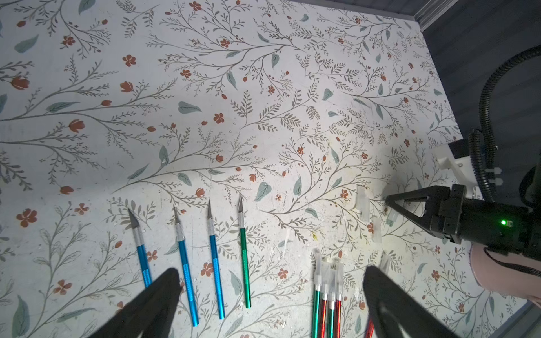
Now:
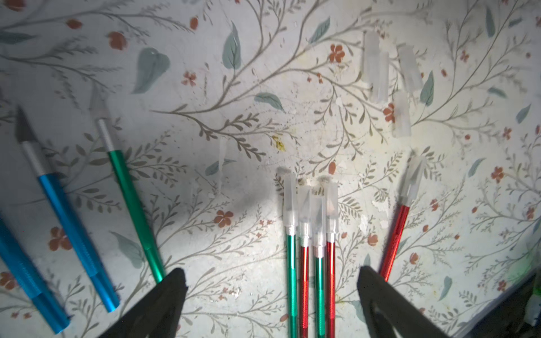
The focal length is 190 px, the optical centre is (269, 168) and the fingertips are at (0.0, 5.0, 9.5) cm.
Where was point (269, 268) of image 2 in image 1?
[302, 311]
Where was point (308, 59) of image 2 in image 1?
[331, 195]
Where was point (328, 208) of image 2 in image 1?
[338, 278]
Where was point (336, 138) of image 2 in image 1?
[343, 237]
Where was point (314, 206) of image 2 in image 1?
[330, 275]
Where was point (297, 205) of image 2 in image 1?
[322, 272]
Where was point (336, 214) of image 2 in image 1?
[342, 282]
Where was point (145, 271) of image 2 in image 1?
[240, 298]
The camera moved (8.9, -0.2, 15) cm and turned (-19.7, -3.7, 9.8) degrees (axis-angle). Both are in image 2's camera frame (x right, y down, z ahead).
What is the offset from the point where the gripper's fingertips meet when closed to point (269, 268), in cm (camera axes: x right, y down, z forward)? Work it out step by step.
In image 1: (302, 311)
Lens distortion: small
Without the rotation = (302, 311) rotated by (19.7, 3.7, -9.8) degrees = (324, 222)
Disparity in x = 324 - 269 = 55 px
Pixels from centre = 324 - 269 = 55 px
Depth = (focal length · move right - pixels from centre · move ahead) / disparity = (190 · 8.9 - 55 · 15) / 55 = (1691 - 825) / 55 = 866 / 55 = 15.7 cm
Right of the camera ≈ 0.0 cm
Down from the camera ≈ 7.7 cm
From the fingertips = (right, down, depth) - fingertips = (0.0, 7.7, 15.7) - (0.0, 5.0, 9.5) = (0.0, 2.7, 6.2) cm
Would closing now pinch that exact spot? no
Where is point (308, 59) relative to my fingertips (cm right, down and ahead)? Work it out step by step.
In image 1: (331, 195)
Lens distortion: small, but non-square pixels can throw off triangulation
Estimated depth ≈ 16.0 cm
Right of the camera ≈ 3.3 cm
Down from the camera ≈ -8.6 cm
From the fingertips = (right, down, depth) - fingertips = (3.3, -8.6, 16.0) - (0.0, 5.0, 9.5) = (3.3, -13.6, 6.5) cm
Would closing now pinch that exact spot? no
